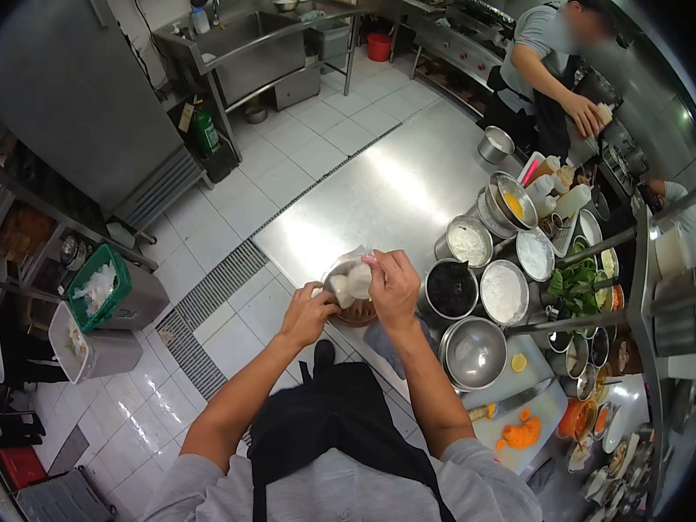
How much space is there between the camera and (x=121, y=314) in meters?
1.027

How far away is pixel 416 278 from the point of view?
37.9 centimetres

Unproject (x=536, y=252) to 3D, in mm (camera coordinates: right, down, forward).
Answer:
(562, -32, 647)

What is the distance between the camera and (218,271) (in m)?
1.486

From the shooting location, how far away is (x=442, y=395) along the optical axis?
0.368m

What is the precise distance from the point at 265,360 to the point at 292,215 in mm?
389

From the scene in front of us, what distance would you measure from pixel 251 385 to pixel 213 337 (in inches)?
47.00

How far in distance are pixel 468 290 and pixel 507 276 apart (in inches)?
4.83

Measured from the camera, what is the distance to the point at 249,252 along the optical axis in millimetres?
1558

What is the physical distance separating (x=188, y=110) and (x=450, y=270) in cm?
156.4

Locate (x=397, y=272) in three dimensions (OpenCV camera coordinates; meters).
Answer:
(0.070, 0.016, 0.372)

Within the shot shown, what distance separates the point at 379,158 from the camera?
30.28 inches

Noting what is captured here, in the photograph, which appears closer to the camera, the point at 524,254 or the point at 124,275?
the point at 524,254

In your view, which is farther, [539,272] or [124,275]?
[124,275]

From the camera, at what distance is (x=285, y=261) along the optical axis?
0.634 meters

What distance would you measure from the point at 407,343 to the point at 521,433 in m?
0.512

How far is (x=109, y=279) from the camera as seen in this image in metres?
0.879

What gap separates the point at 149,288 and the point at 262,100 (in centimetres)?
159.3

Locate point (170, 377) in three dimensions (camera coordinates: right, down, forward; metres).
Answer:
(-1.072, 0.706, 1.253)

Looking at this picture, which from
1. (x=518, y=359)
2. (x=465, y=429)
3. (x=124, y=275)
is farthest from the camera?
(x=124, y=275)

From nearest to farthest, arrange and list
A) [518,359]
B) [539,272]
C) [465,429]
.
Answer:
1. [465,429]
2. [518,359]
3. [539,272]

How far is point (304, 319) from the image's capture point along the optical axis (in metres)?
0.490

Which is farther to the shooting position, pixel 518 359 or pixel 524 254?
pixel 524 254
